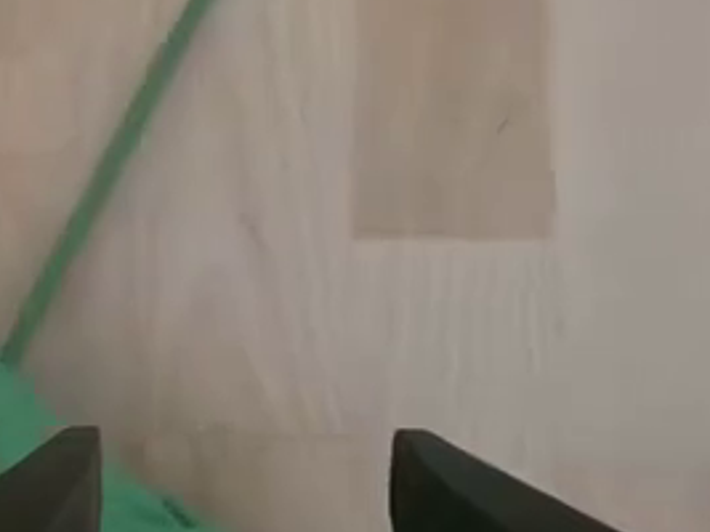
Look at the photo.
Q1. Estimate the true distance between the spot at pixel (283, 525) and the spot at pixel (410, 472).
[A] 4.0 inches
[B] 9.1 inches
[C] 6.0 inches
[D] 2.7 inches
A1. A

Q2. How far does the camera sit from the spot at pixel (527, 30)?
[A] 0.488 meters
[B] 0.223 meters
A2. B

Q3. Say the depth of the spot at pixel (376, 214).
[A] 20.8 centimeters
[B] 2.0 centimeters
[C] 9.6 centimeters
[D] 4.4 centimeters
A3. A

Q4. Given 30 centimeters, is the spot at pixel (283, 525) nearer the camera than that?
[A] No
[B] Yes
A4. B

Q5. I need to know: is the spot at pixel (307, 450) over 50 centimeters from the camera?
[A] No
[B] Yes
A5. A

